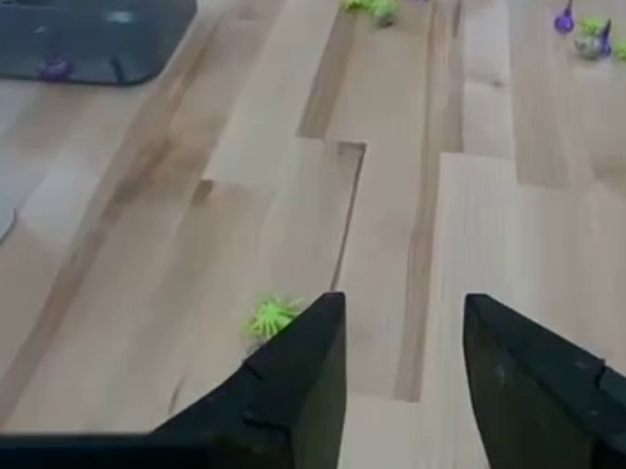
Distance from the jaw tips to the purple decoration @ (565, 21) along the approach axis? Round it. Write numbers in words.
Thirty-six centimetres.
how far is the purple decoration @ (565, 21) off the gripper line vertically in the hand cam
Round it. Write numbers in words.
Five centimetres up.
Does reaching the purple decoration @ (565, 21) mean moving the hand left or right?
Right.
